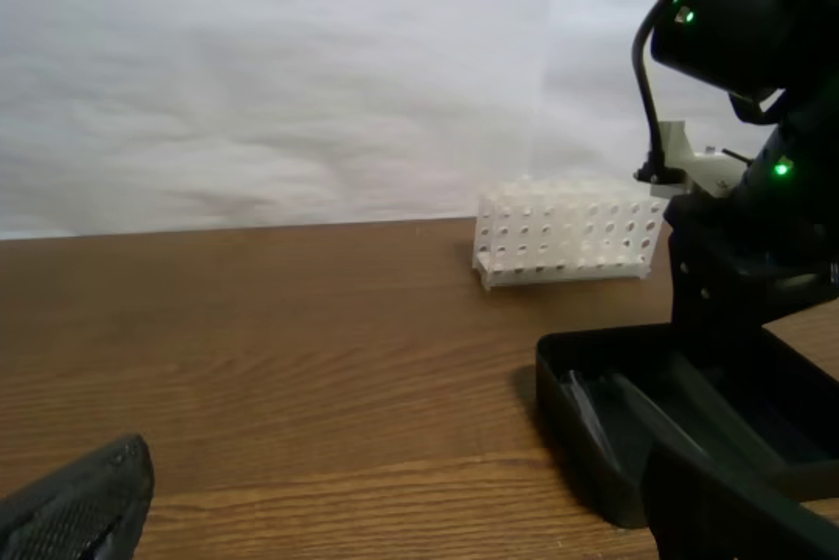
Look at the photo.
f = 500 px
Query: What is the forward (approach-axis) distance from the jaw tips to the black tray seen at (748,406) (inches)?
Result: About 8.6 in.
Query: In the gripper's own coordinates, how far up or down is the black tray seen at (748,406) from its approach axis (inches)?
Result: Down: 6.5 in.
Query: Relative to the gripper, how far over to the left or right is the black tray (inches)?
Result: Right: 9.8 in.
